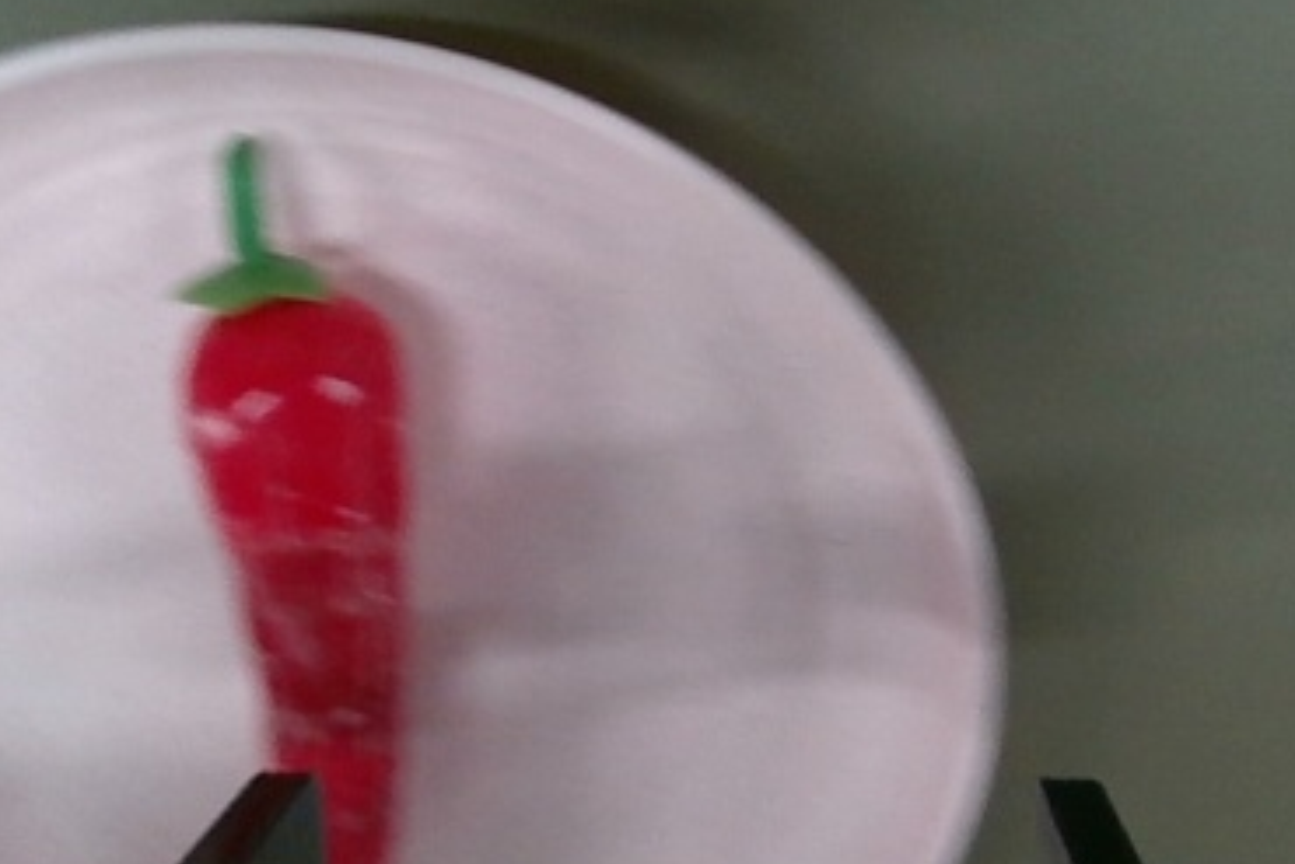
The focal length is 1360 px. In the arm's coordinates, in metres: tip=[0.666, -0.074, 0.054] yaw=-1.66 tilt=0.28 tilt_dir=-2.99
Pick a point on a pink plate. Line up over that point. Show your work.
Pink plate: pixel (757, 501)
Spot straight below the gripper: (677, 598)
Gap right in the image ≈ 0.013 m
Gap up in the image ≈ 0.017 m
Image right, in the arm's axes = (cos(yaw), sin(yaw)) = (cos(-1.66), sin(-1.66)) = (-0.089, -0.996)
Image up, in the arm's axes = (-sin(yaw), cos(yaw)) = (0.996, -0.089)
Move = gap right × image right + gap up × image up = 0.013 × (-0.089, -0.996) + 0.017 × (0.996, -0.089) = (0.016, -0.014) m
Target = tip + move = (0.666, -0.074) + (0.016, -0.014) = (0.682, -0.088) m
Length of the move = √(0.016² + (-0.014)²) = 0.021 m
Already lined up (within 0.02 m)? 0.021 ≥ 0.02, so no
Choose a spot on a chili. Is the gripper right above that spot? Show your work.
Chili: pixel (302, 571)
Spot straight below the gripper: (677, 598)
Gap right in the image ≈ -0.051 m
Gap up in the image ≈ 0.014 m
Image right, in the arm's axes = (cos(yaw), sin(yaw)) = (cos(-1.66), sin(-1.66)) = (-0.089, -0.996)
Image up, in the arm's axes = (-sin(yaw), cos(yaw)) = (0.996, -0.089)
Move = gap right × image right + gap up × image up = -0.051 × (-0.089, -0.996) + 0.014 × (0.996, -0.089) = (0.018, 0.050) m
Target = tip + move = (0.666, -0.074) + (0.018, 0.050) = (0.684, -0.024) m
Length of the move = √(0.018² + 0.050²) = 0.053 m
Lined up (within 0.02 m)? 0.053 ≥ 0.02, so no
